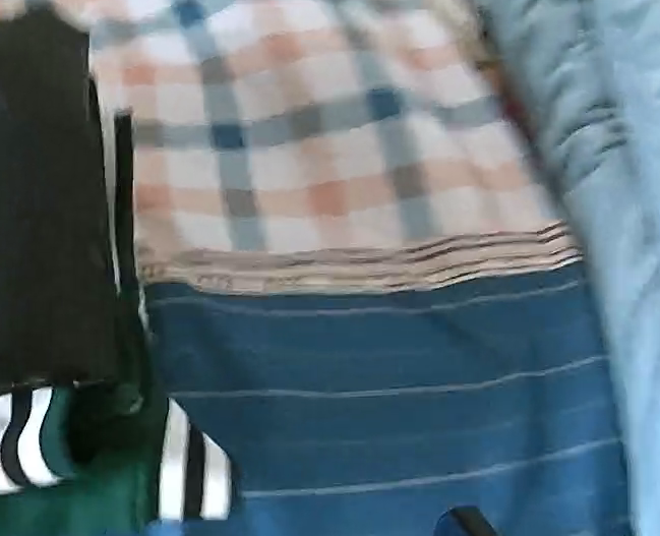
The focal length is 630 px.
Work out how far pixel [517, 200] is from the camera's viewpoint. Answer in m.
0.442 meters
distance from camera to pixel [468, 2] (m)?
0.510 meters
Can you tell me which is farther away, pixel [203, 386] or pixel [344, 37]?
pixel [344, 37]
